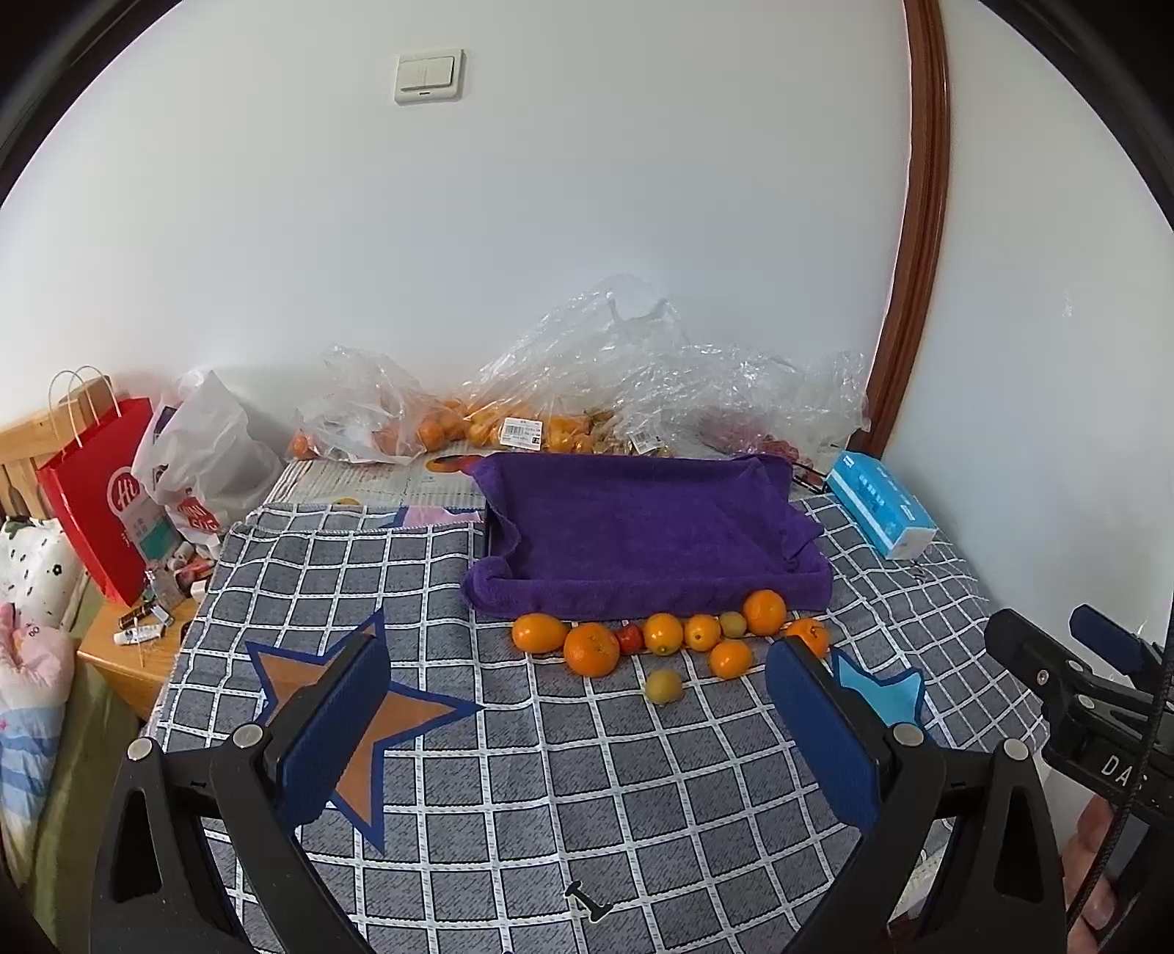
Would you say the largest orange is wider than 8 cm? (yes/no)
No.
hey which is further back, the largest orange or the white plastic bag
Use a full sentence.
Comparing the largest orange with the white plastic bag, the object at greater depth is the white plastic bag.
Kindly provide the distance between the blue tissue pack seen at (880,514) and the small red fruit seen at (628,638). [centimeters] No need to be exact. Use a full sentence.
Between the blue tissue pack and the small red fruit seen at (628,638), the distance is 36 cm.
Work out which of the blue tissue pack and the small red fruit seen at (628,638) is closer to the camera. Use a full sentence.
Between the blue tissue pack and the small red fruit seen at (628,638), the lens is nearest to the small red fruit.
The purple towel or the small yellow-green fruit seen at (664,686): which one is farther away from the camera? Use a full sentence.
Ranking the purple towel and the small yellow-green fruit seen at (664,686) by depth, the farther comes out as the purple towel.
